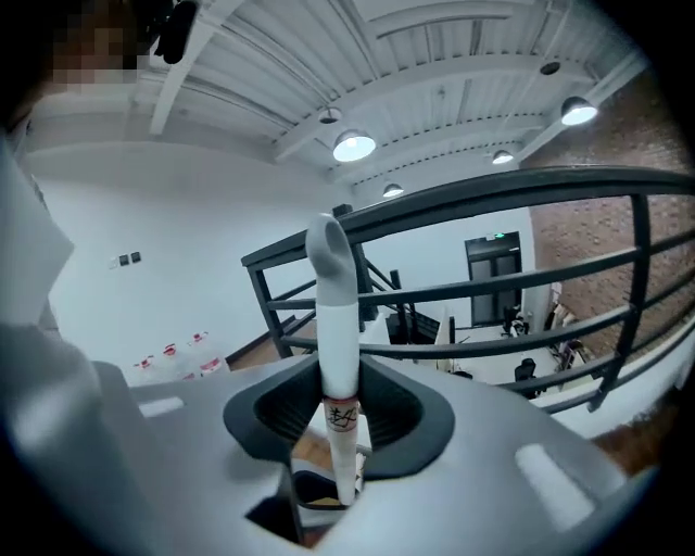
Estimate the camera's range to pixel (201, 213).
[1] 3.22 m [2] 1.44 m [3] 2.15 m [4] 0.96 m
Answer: 2
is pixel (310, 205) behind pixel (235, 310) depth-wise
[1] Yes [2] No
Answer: 1
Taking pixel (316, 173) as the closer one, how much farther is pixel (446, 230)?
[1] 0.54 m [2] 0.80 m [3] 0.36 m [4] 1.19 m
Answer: 4
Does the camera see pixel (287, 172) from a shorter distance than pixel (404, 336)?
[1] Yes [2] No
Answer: 1
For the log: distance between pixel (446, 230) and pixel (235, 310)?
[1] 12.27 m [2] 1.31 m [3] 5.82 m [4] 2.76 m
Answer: 3
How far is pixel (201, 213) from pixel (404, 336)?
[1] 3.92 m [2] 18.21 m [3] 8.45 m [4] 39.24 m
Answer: 1
